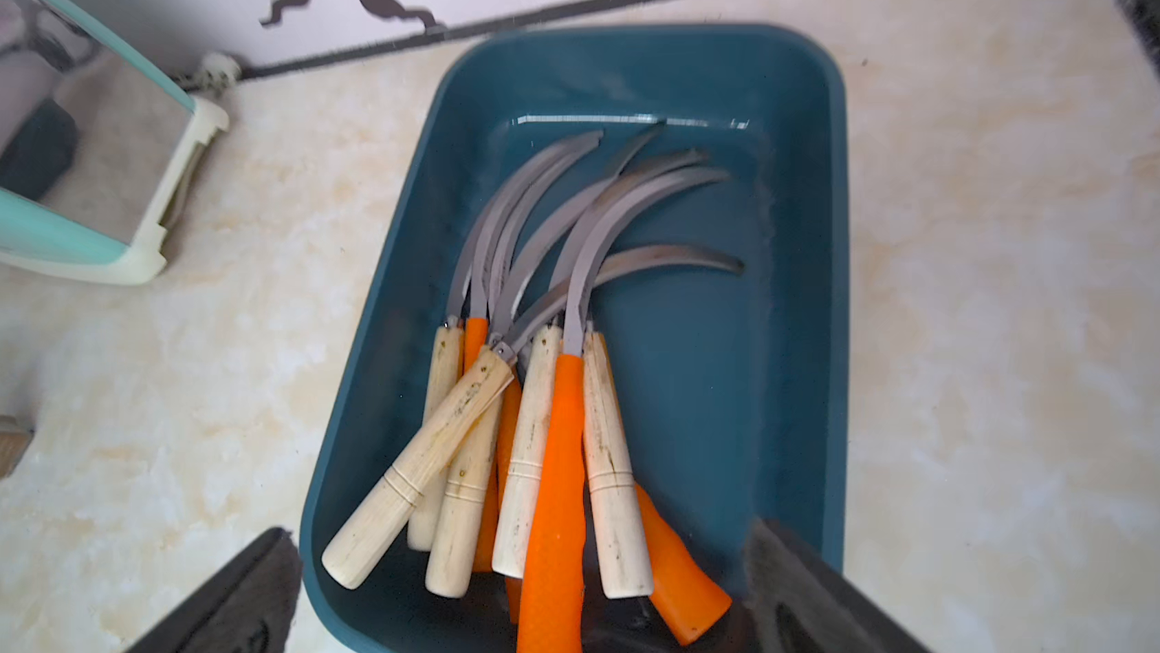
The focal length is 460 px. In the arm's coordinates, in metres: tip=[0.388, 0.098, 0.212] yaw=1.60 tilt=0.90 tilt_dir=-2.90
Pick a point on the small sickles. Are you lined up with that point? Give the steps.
Small sickles: pixel (542, 404)
Going straight down, the gripper lands at: (602, 528)
Offset right in the picture ≈ -0.032 m
Offset up in the picture ≈ 0.059 m
Picture right, in the arm's axes = (cos(yaw), sin(yaw)) = (cos(1.60), sin(1.60)) = (-0.029, 1.000)
Picture up, in the arm's axes = (-sin(yaw), cos(yaw)) = (-1.000, -0.029)
Move = offset right × picture right + offset up × picture up = -0.032 × (-0.029, 1.000) + 0.059 × (-1.000, -0.029) = (-0.058, -0.034) m
Goal = tip + move = (0.388, 0.098) + (-0.058, -0.034) = (0.330, 0.064) m
Distance to move = √((-0.058)² + (-0.034)²) = 0.067 m
Lined up (within 0.02 m)? 0.067 ≥ 0.02, so no
